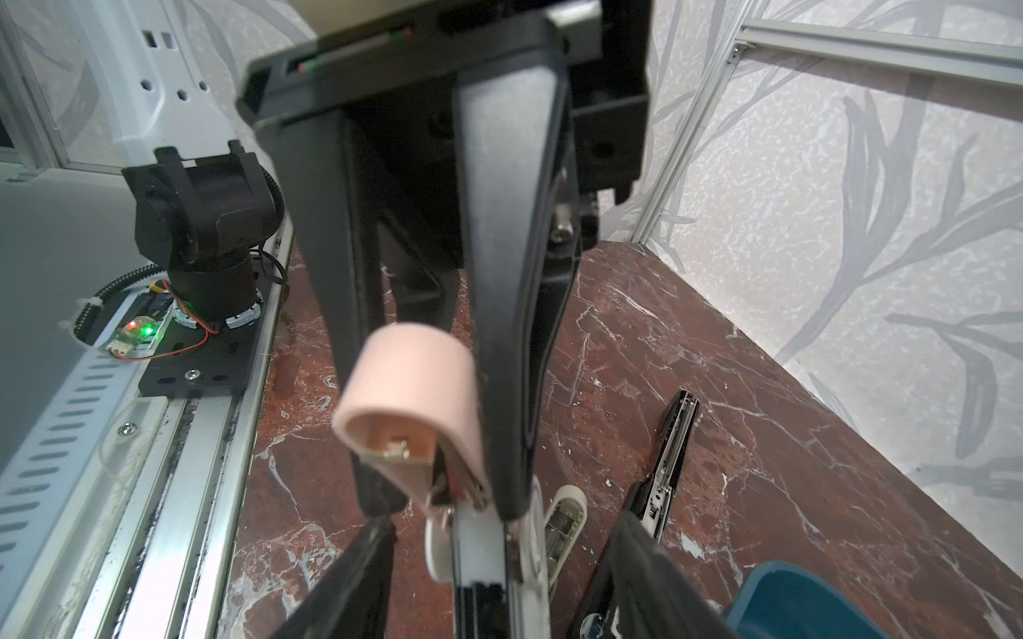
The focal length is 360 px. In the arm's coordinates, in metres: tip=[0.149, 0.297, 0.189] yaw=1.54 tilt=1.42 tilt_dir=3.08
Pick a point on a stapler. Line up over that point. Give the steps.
Stapler: at (408, 387)
Spot straight below the gripper: (494, 527)
Offset right in the image ~ -0.026 m
Offset up in the image ~ -0.008 m (measured parallel to the ground, though from here the point appears above the landing spot)
Image right, in the arm's axes = (cos(yaw), sin(yaw)) = (cos(1.54), sin(1.54)) = (0.031, 1.000)
Image up, in the arm's axes = (-sin(yaw), cos(yaw)) = (-1.000, 0.031)
Move = offset right * image right + offset up * image up = -0.026 * (0.031, 1.000) + (-0.008) * (-1.000, 0.031) = (0.007, -0.026) m
Target = tip + move = (0.149, 0.297) + (0.007, -0.026) = (0.156, 0.271) m
Length of the move = sqrt(0.007**2 + (-0.026)**2) = 0.027 m
Already lined up (within 0.02 m)? 0.027 >= 0.02, so no
